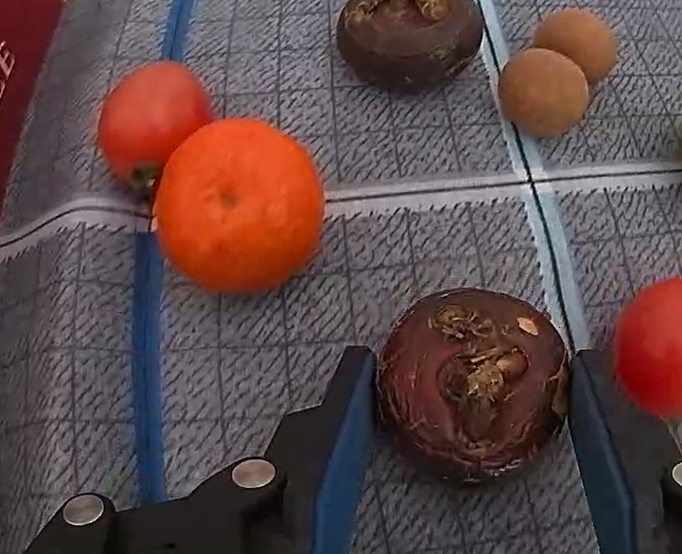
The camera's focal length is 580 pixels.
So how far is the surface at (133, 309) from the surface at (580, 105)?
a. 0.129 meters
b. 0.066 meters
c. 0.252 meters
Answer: a. 0.129 meters
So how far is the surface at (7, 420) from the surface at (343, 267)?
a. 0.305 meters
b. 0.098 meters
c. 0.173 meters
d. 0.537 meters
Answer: b. 0.098 meters
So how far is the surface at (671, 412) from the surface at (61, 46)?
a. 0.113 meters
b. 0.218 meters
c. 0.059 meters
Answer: b. 0.218 meters
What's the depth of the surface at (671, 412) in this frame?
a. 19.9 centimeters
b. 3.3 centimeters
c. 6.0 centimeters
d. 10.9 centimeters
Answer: d. 10.9 centimeters
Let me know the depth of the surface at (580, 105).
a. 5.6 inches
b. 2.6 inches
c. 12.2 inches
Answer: a. 5.6 inches
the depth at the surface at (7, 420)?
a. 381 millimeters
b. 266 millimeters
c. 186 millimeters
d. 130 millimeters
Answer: d. 130 millimeters
